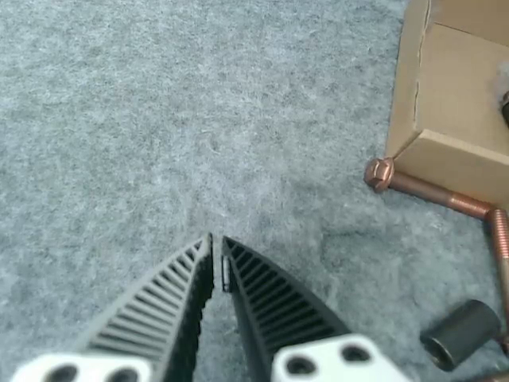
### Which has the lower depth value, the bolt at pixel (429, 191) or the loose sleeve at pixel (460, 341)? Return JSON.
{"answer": "loose sleeve"}

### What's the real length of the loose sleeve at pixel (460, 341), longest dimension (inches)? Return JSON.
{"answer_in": 1.4}

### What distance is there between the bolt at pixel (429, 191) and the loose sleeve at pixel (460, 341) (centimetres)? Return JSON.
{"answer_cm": 7.9}

